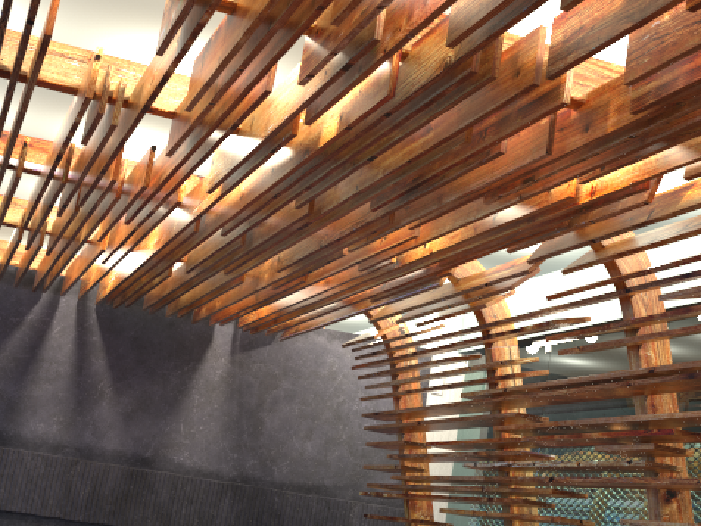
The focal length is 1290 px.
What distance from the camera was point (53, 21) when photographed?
4.31 metres

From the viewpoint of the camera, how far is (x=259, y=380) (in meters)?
10.6

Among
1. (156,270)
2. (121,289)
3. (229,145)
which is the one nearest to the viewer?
(229,145)

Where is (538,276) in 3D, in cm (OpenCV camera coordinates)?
(144, 10, 982)

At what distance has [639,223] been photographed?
537 centimetres

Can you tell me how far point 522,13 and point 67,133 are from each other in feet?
8.54

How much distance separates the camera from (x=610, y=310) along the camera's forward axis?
862 cm

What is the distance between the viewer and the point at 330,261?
7218 mm

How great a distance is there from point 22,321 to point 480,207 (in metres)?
5.34

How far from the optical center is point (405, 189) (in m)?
5.51

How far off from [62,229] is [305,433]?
379 cm

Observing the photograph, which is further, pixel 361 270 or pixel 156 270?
pixel 156 270

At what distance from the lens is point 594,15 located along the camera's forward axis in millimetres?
3698

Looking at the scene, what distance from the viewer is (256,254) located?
7360 mm

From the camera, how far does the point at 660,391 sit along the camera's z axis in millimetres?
5855

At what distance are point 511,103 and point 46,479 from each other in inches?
255

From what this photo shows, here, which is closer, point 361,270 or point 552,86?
point 552,86

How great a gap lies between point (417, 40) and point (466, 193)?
3.76 feet

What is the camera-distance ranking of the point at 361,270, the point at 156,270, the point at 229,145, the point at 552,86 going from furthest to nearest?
the point at 156,270
the point at 361,270
the point at 229,145
the point at 552,86

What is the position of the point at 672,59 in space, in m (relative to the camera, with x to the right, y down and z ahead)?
(0.93, -0.59, 3.65)

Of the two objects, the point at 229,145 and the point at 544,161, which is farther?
the point at 229,145

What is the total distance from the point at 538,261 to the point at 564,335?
41cm

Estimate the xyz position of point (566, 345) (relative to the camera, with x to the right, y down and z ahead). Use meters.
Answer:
(1.57, 0.60, 9.34)
